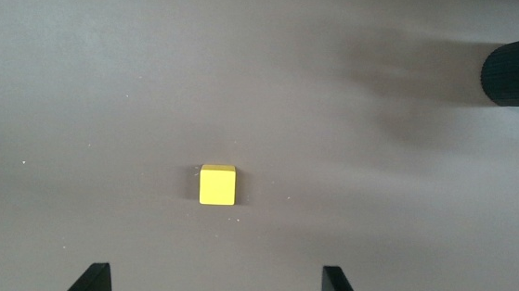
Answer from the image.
width of the yellow block: 5.0 centimetres
camera range to the yellow block: 50.7 centimetres
